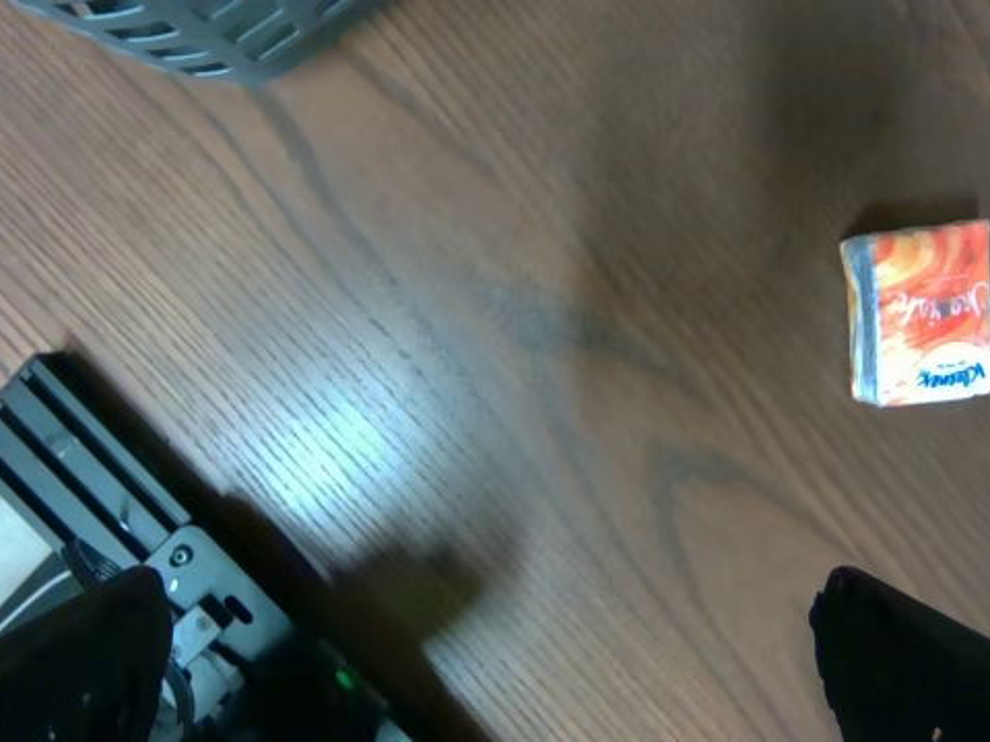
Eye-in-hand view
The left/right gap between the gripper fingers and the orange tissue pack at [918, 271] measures 17.7 cm right.
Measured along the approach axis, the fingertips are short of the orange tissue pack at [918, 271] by 19.1 cm.
